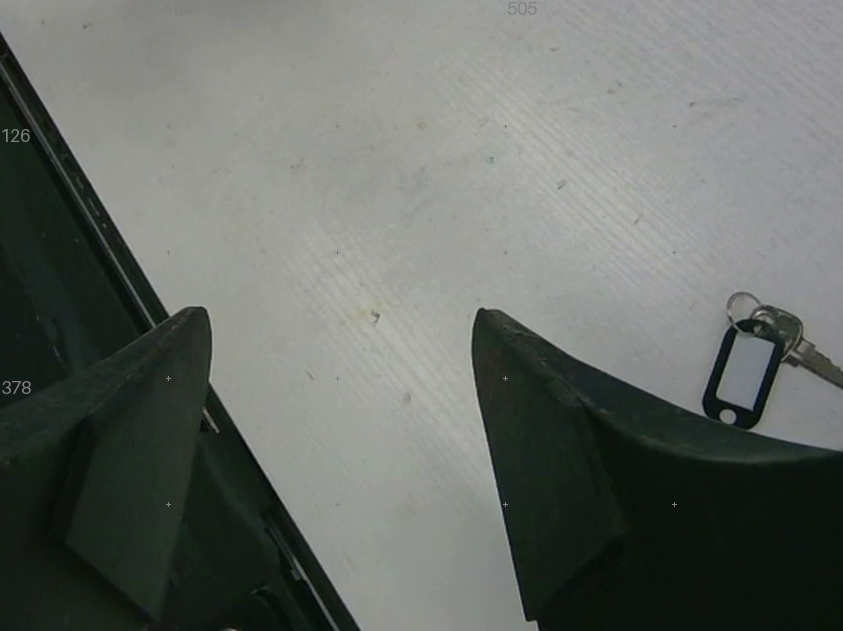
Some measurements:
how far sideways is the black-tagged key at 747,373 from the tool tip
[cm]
Right: 17.0 centimetres.
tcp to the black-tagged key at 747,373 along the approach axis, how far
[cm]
4.7 centimetres.
